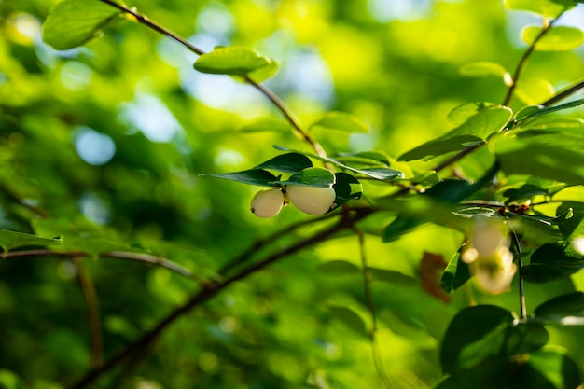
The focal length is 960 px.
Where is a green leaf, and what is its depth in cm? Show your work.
Position in the image: (354, 170)
Endpoints: (274, 146), (401, 177)
Size in the image = sqrt((401 - 274)**2 + (177 - 146)**2) = 131 px
Physical size ~ 2.9 cm
Distance = focal length * physical size / size in the image = 960 * 2.9 / 131 = 21.3 cm
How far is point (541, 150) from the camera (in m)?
0.233
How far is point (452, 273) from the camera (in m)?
0.229
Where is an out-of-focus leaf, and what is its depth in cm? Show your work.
Position in the image: (464, 134)
Endpoints: (397, 159), (512, 112)
Size in the image = sqrt((512 - 397)**2 + (159 - 112)**2) = 124 px
Physical size ~ 2.9 cm
Distance = focal length * physical size / size in the image = 960 * 2.9 / 124 = 22.5 cm
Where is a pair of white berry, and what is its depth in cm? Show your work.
Position in the image: (295, 197)
Endpoints: (251, 203), (336, 196)
Size in the image = sqrt((336 - 251)**2 + (203 - 196)**2) = 85 px
Physical size ~ 1.9 cm
Distance = focal length * physical size / size in the image = 960 * 1.9 / 85 = 21.5 cm
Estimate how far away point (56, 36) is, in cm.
27.0
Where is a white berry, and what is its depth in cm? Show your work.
Position in the image: (312, 198)
Endpoints: (287, 194), (333, 201)
Size in the image = sqrt((333 - 287)**2 + (201 - 194)**2) = 47 px
Physical size ~ 1.0 cm
Distance = focal length * physical size / size in the image = 960 * 1.0 / 47 = 20.4 cm
